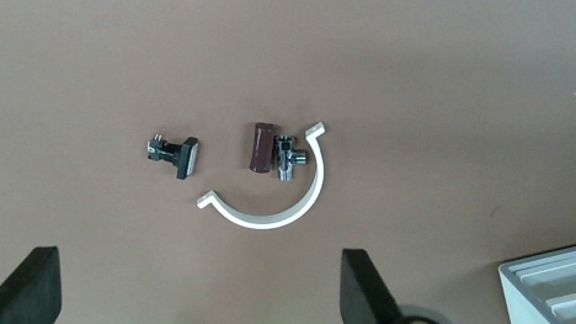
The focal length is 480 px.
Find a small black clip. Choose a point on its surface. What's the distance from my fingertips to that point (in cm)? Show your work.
Where the fingertips would meet: pixel (200, 275), depth ≈ 16.4 cm
Small black clip: pixel (175, 152), depth ≈ 63.1 cm
Forward = object depth - fingertip depth = 63.1 - 16.4 = 46.7 cm
Right of the fingertips ≈ -6.2 cm
Down from the fingertips ≈ 1.3 cm
Total distance = √(forward² + right² + down²) = √(46.7² + (-6.2)² + 1.3²) = 47.1 cm
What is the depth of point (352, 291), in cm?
13.7
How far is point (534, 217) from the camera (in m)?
0.65
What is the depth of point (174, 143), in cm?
64.6
